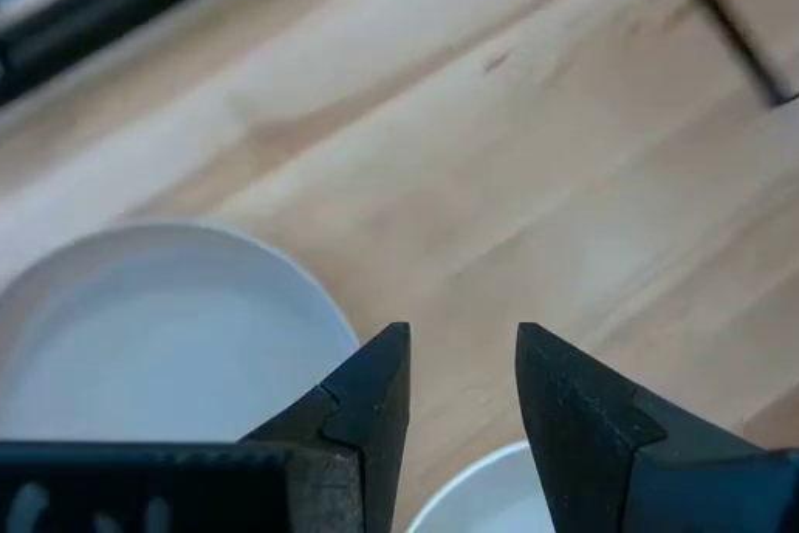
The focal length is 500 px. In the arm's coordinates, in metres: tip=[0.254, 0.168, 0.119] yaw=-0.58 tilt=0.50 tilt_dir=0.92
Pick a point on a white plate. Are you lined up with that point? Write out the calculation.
White plate: at (164, 332)
Spot straight below the gripper: (437, 338)
Gap right in the image ≈ -0.127 m
Gap up in the image ≈ 0.004 m
Image right, in the arm's axes = (cos(yaw), sin(yaw)) = (cos(-0.58), sin(-0.58)) = (0.836, -0.548)
Image up, in the arm's axes = (-sin(yaw), cos(yaw)) = (0.548, 0.836)
Move = gap right × image right + gap up × image up = -0.127 × (0.836, -0.548) + 0.004 × (0.548, 0.836) = (-0.104, 0.073) m
New position = tip + move = (0.254, 0.168) + (-0.104, 0.073) = (0.150, 0.241) m
Length of the move = √((-0.104)² + 0.073²) = 0.127 m
Lined up (within 0.02 m)? 0.127 ≥ 0.02, so no
